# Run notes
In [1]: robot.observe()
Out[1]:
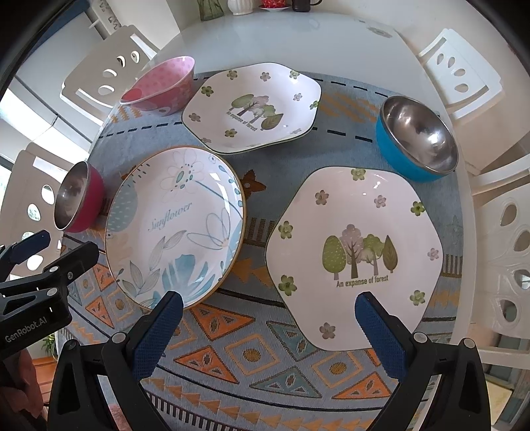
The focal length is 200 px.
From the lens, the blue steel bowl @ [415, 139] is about 19.6 cm away.
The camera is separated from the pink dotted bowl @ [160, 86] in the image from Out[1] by 27.7 cm.
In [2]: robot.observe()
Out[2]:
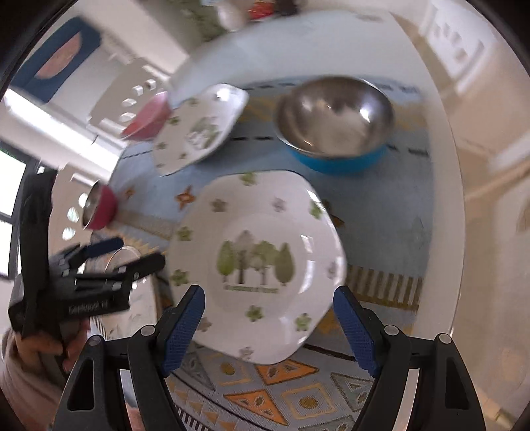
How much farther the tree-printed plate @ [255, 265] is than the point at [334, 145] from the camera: 3.0 cm.
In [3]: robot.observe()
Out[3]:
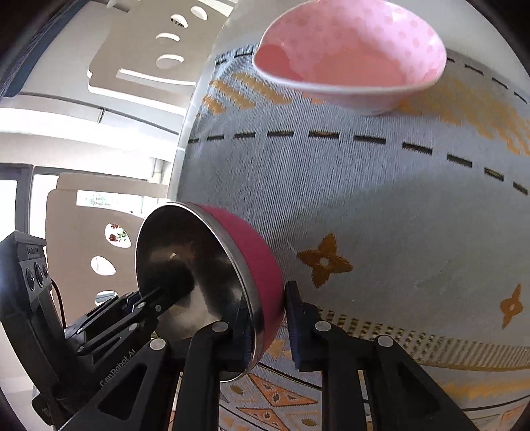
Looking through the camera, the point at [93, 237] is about 24.0 cm away.
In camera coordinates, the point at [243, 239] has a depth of 9.6 cm.
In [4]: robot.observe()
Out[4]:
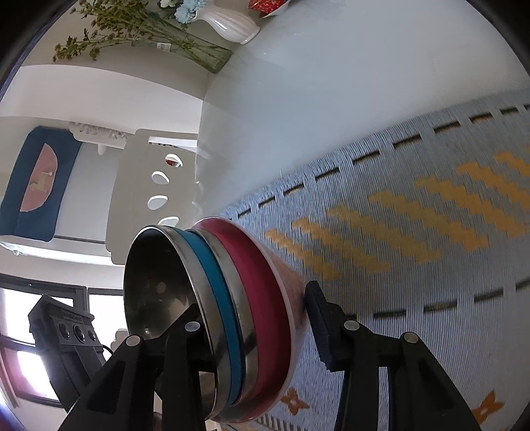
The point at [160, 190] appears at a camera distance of 42.6 cm.
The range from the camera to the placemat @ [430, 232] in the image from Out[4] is 10.6 cm.
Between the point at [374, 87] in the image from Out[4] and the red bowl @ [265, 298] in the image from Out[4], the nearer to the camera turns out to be the red bowl @ [265, 298] in the image from Out[4].
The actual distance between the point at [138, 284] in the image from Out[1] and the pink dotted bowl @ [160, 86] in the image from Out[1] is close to 35.5 cm.
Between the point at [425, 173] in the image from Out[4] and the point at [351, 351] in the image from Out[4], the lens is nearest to the point at [351, 351] in the image from Out[4].
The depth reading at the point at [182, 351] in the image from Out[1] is 20.4 cm.
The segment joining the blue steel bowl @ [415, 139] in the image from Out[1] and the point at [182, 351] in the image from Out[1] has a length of 40.0 cm.
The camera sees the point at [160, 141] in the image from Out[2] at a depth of 31.5 cm.
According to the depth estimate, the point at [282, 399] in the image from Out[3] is 17.3 cm from the camera.
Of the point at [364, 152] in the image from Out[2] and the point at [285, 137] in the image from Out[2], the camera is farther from the point at [285, 137] in the image from Out[2].
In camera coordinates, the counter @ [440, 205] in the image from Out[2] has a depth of 15.5 cm.
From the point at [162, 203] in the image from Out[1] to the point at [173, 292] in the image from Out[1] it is 18.0 cm.
